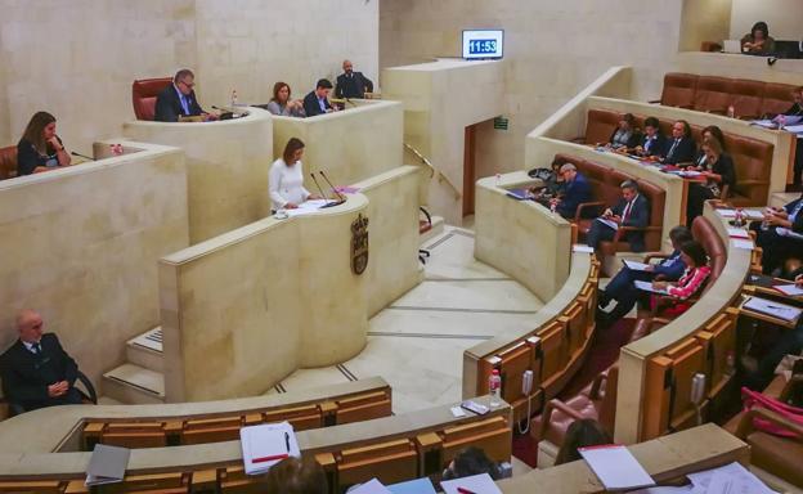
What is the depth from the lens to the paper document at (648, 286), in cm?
641.4
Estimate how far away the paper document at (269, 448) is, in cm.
352.0
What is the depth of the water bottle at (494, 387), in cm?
499.2
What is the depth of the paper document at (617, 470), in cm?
322.3
